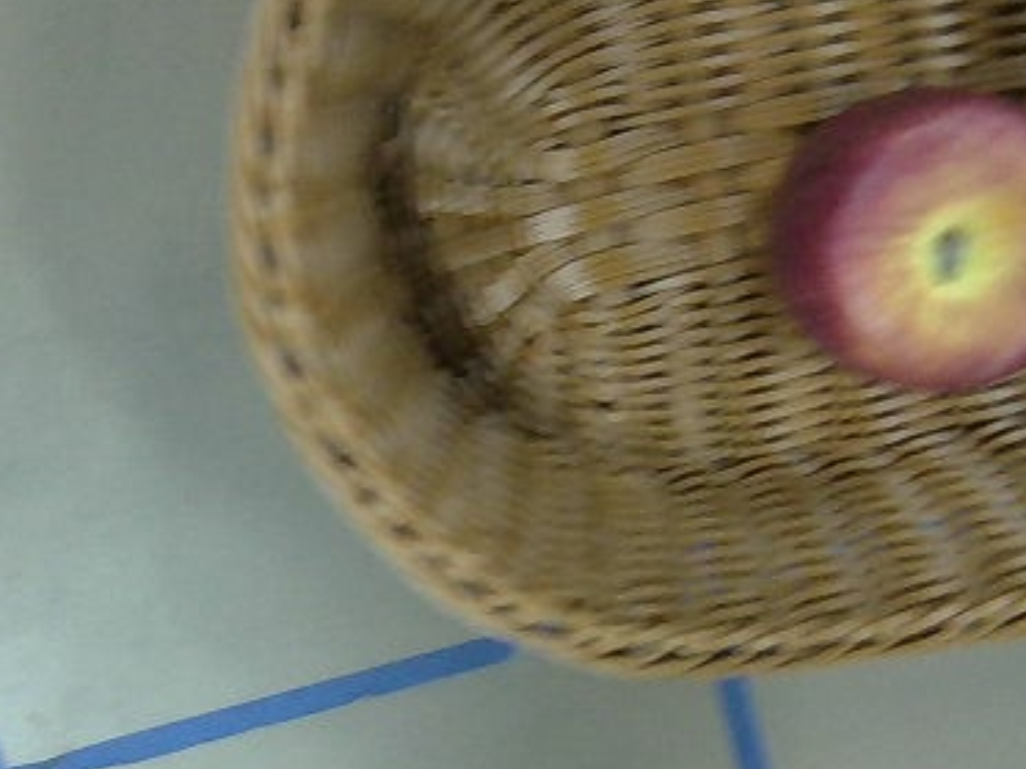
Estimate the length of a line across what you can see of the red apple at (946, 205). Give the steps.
Physical size ≈ 6.8 cm
Opposite edges: (888, 381), (983, 96)
Apparent size = √((983 - 888)² + (381 - 96)²) = 300 px
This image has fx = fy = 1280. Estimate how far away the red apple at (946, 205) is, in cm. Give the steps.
Distance = focal length · physical size / apparent size = 1280 · 6.8 / 300 = 29.0 cm
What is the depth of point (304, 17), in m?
0.284
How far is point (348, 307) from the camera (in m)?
0.329
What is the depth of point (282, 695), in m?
0.406
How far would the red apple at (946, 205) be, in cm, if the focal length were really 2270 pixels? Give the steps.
Distance = focal length · physical size / apparent size = 2270 · 6.8 / 300 = 51.5 cm
